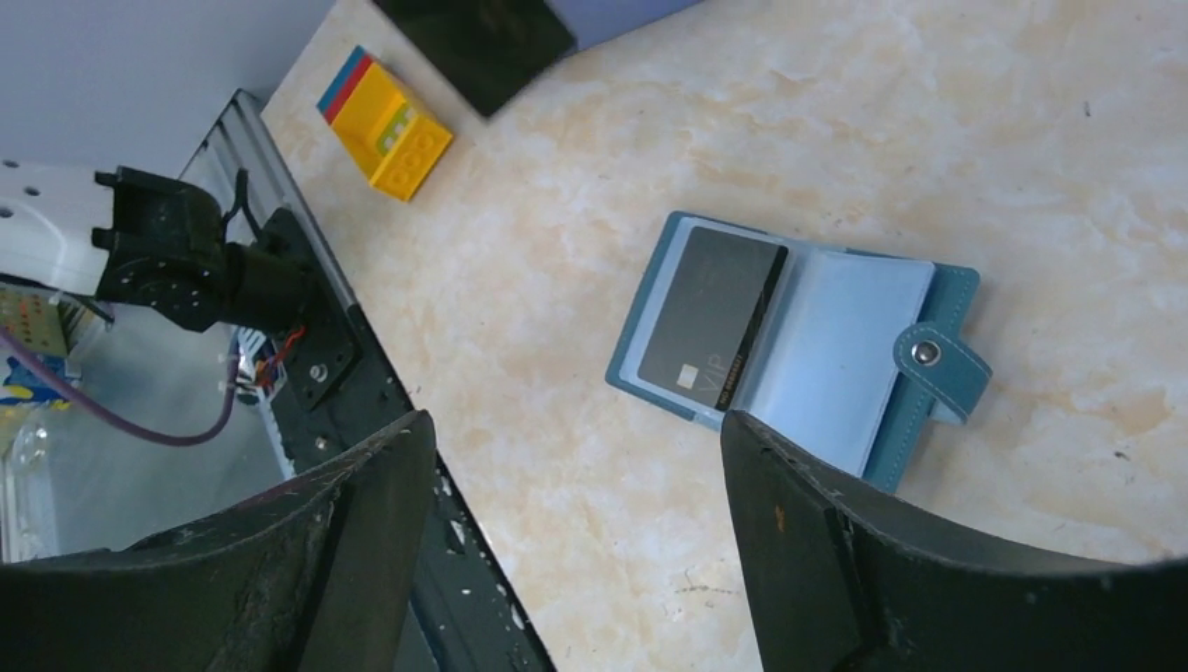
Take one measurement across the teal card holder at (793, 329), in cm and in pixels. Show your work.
Physical size ≈ 16.9 cm
Opposite edges: (643, 277), (979, 398)
Size in pixels = √((979 - 643)² + (398 - 277)²) = 357 px
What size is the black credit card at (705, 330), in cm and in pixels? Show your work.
Physical size ≈ 8.5 cm
Opposite edges: (681, 394), (742, 236)
Size in pixels = √((742 - 681)² + (394 - 236)²) = 169 px
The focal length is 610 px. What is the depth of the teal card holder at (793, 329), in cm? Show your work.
Depth = focal length · physical size / size in pixels = 610 · 16.9 / 357 = 28.9 cm
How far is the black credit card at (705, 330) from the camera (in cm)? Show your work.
Depth = focal length · physical size / size in pixels = 610 · 8.5 / 169 = 30.7 cm
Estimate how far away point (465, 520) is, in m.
0.376
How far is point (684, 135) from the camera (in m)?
0.351
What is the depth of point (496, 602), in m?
0.350
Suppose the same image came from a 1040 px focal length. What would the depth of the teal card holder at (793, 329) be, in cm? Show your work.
Depth = focal length · physical size / size in pixels = 1040 · 16.9 / 357 = 49.2 cm
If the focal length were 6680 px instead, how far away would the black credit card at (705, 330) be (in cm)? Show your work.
Depth = focal length · physical size / size in pixels = 6680 · 8.5 / 169 = 336.0 cm
